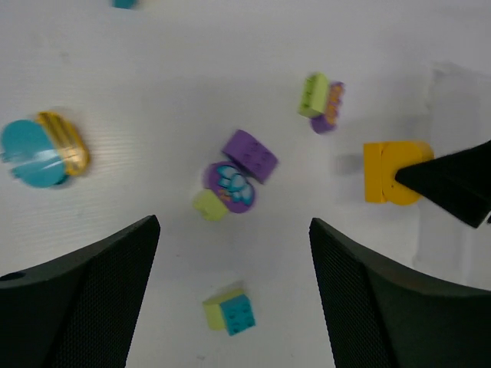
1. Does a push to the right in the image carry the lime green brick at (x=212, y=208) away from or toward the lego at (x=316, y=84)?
toward
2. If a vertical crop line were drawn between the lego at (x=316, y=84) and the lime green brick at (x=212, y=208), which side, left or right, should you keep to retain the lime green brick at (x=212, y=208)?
left
